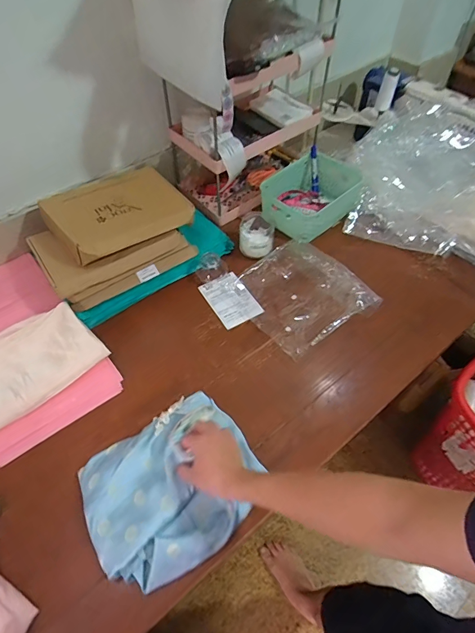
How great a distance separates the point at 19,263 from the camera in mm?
1015

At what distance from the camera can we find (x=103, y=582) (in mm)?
607

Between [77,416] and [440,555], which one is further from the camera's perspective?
[77,416]

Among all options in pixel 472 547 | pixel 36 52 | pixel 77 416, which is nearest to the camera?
pixel 472 547

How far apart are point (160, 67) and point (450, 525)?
0.903m

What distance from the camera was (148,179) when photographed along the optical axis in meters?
0.952

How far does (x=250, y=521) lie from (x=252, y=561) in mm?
768

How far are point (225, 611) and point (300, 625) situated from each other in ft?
0.748

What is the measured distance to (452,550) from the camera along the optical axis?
0.346 m

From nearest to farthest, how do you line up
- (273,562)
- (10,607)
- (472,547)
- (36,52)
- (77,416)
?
1. (472,547)
2. (10,607)
3. (77,416)
4. (36,52)
5. (273,562)

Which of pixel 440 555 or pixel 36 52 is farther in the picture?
pixel 36 52

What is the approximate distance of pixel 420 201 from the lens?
3.357 feet

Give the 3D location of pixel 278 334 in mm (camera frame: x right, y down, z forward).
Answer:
(91, 39, 854)

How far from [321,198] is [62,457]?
0.945m

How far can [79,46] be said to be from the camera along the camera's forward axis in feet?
2.839

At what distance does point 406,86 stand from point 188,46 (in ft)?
2.752

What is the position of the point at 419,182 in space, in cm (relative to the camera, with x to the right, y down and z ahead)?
(48.0, -35.3, 102.2)

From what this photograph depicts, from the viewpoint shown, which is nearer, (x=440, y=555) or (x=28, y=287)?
(x=440, y=555)

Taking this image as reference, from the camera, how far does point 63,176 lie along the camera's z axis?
1007mm

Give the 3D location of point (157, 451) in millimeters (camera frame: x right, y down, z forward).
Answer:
(-144, 245, 699)

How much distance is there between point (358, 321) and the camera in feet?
2.894

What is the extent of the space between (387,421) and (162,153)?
125.6 centimetres

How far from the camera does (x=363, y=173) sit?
3.698 feet
